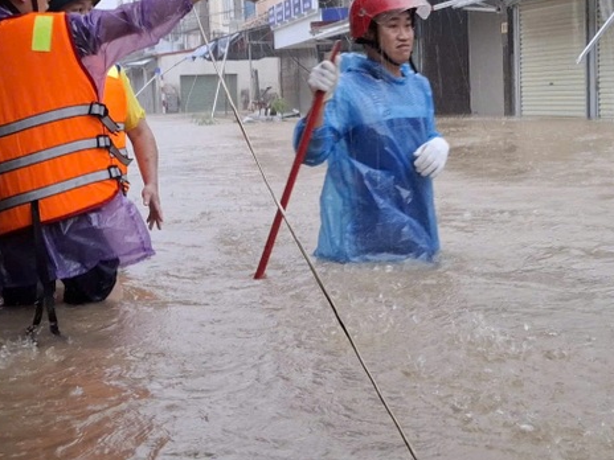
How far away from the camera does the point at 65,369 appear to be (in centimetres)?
395

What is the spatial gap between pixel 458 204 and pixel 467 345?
4.90m

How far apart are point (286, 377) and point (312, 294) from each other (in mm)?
1595

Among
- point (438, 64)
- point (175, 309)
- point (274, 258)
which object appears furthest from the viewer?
point (438, 64)

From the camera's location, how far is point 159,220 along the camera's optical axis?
5060 mm

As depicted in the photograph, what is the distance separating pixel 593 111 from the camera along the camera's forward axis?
22.8 m

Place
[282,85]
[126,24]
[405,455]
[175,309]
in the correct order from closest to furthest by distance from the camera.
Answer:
[405,455] < [126,24] < [175,309] < [282,85]

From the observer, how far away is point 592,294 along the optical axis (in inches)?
194

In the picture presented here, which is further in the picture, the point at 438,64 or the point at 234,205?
the point at 438,64

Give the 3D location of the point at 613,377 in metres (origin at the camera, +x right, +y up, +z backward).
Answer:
(0.96, -0.46, -3.48)

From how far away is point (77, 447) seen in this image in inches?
122

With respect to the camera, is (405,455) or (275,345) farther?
(275,345)

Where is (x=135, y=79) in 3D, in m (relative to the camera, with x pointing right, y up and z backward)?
(-8.35, 7.37, -55.40)

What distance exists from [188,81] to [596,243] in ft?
149

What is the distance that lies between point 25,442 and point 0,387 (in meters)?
0.61

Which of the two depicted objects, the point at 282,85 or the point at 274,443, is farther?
the point at 282,85

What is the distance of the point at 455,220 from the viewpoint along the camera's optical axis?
25.9 feet

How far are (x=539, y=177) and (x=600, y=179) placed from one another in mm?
671

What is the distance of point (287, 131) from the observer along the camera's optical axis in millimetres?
24588

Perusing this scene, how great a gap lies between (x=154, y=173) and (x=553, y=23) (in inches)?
809

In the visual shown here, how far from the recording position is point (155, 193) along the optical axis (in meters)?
5.05

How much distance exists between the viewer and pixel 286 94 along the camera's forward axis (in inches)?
1613

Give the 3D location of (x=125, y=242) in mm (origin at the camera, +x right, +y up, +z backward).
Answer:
(-712, -47, -4501)
